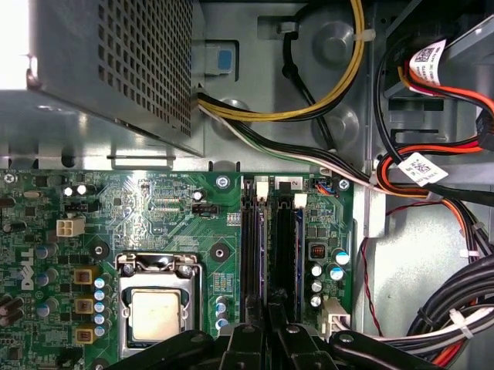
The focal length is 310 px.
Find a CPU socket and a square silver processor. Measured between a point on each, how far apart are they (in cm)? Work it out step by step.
CPU socket: at (160, 284), depth: about 18.3 cm
Square silver processor: at (155, 317), depth: about 18.3 cm
Gap across the image: about 2.1 cm
Depth gap = 18.3 - 18.3 = 0.0 cm
Total distance = sqrt(gap across the image^2 + depth gap^2) = sqrt(2.1^2 + 0.0^2) = 2.1 cm
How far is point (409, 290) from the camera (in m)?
0.200
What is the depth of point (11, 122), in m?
0.074
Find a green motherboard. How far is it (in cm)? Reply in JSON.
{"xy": [116, 257], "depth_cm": 18.4}
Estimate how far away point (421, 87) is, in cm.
12.8
